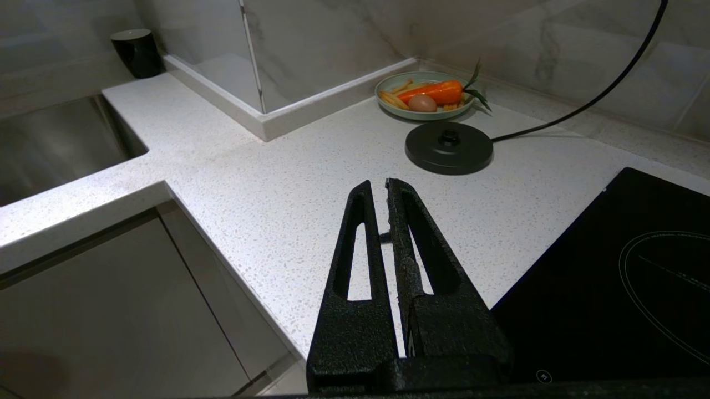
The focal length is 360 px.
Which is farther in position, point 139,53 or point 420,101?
point 139,53

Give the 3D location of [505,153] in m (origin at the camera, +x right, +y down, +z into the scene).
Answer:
(0.236, -0.073, 0.558)

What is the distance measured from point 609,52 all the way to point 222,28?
0.59 m

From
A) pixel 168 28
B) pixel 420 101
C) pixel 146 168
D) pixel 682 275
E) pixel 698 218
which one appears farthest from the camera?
pixel 168 28

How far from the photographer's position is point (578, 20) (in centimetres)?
53.3

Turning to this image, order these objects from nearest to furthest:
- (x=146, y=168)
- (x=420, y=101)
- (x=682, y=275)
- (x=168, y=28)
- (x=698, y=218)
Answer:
(x=682, y=275)
(x=698, y=218)
(x=146, y=168)
(x=420, y=101)
(x=168, y=28)

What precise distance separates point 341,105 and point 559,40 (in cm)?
38.1

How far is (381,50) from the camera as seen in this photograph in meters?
0.71

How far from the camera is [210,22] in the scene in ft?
1.92

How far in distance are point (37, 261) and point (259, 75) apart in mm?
410

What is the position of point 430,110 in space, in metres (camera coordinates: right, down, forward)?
(0.132, -0.158, 0.625)

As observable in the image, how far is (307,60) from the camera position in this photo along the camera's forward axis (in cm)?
60.4

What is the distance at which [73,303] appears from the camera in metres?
0.55

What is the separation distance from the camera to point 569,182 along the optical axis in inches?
19.66

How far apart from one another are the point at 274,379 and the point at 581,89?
105.3cm

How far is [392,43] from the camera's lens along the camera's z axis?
0.72 metres

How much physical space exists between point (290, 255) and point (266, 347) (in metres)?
0.66

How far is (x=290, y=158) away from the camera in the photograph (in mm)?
572

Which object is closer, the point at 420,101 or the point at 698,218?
the point at 698,218

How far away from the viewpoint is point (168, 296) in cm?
66.6

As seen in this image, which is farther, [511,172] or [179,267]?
[179,267]

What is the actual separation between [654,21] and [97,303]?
2.979ft

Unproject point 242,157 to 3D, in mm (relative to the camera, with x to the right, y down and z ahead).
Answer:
(-183, -70, 579)
